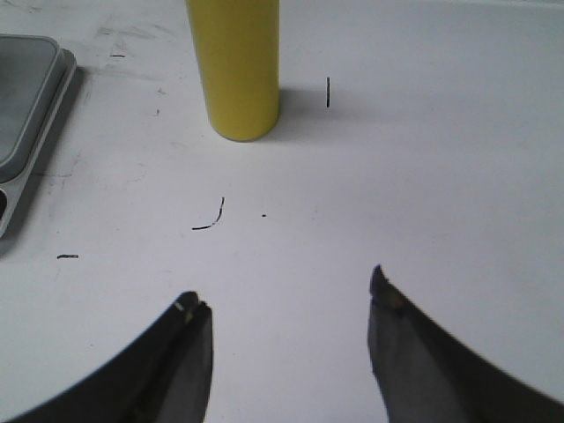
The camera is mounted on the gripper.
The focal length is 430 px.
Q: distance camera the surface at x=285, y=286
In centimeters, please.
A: 31.3 centimeters or so.
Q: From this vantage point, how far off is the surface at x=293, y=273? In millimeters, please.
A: Around 318 millimeters.
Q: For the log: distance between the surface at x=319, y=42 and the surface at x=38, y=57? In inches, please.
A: About 10.2 inches apart.
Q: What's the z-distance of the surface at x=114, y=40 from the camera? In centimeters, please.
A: I'd estimate 44.2 centimeters.
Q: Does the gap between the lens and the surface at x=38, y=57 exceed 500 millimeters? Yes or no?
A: No.
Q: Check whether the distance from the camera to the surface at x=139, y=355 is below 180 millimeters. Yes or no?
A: Yes.
